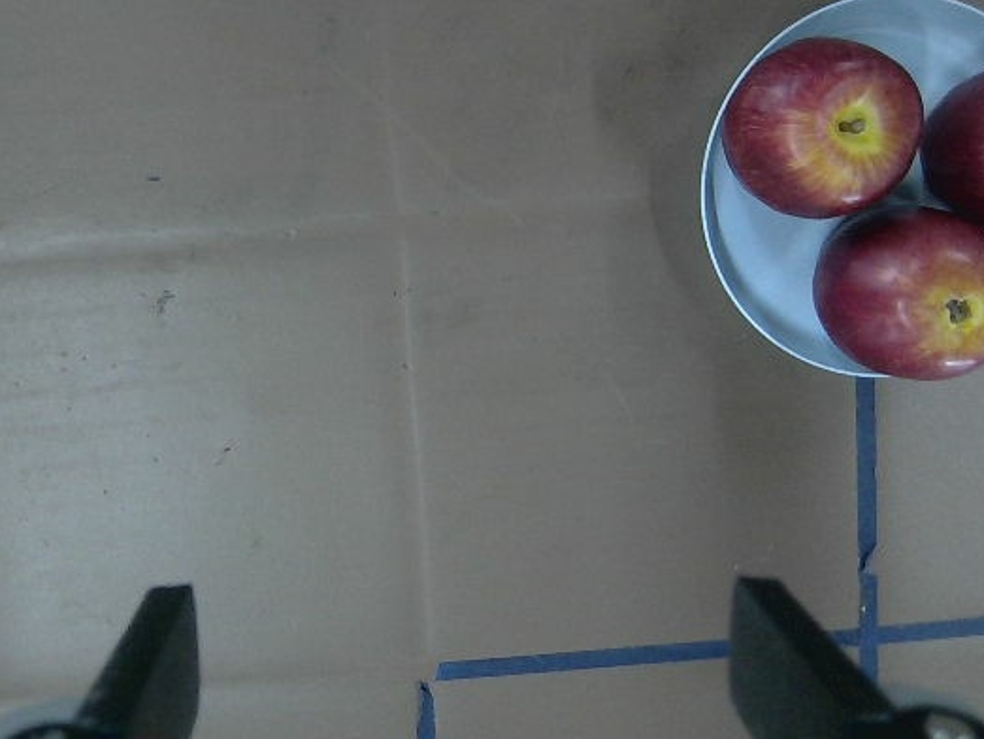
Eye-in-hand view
### If a crop mistakenly cut the dark apple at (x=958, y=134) out of the photo, which half was kept, left or right?
Left.

### After a top-bottom mirror of this image, would the dark apple sit in the right or left half?
Right.

### In a right-to-left scan of the image, is the plate at (x=764, y=249) met after or before the midpoint?
Before.

